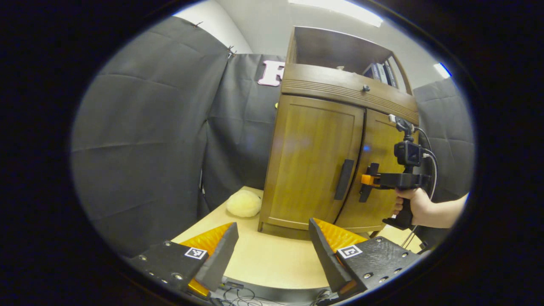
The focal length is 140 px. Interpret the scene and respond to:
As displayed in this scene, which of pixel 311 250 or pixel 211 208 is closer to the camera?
pixel 311 250

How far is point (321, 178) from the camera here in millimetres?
427

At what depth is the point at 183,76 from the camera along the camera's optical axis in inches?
23.87

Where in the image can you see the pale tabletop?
[272, 263]

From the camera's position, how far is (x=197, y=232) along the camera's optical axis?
1.409 ft

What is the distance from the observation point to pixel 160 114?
54.8 cm

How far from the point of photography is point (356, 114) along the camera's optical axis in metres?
0.373

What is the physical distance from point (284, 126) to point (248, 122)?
0.583m

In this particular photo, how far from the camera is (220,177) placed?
960 millimetres

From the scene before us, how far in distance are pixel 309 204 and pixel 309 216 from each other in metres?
0.066

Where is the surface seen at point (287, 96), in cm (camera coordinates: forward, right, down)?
(41.0, 5.2, -21.8)

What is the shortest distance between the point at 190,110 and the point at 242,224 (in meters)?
0.840

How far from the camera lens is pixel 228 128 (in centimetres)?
94.5

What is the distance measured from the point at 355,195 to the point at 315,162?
0.696 feet

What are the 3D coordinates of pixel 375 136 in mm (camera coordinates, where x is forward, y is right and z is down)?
(362, 359, -69)

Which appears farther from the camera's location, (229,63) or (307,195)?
(229,63)

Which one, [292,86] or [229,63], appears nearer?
[292,86]

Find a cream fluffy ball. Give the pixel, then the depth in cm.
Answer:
(243, 203), 62.3 cm

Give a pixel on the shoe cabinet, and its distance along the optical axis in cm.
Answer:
(340, 140), 39.8 cm

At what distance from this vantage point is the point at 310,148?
0.421m
